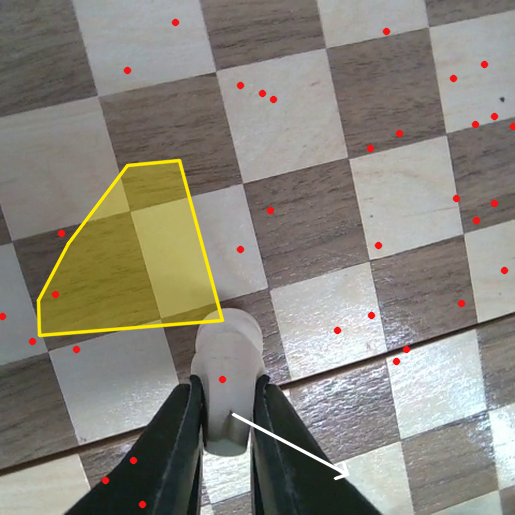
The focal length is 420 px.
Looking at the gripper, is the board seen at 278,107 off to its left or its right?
right
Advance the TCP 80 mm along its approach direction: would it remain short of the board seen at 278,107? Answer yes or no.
no
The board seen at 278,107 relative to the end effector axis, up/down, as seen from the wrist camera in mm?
up by 60 mm
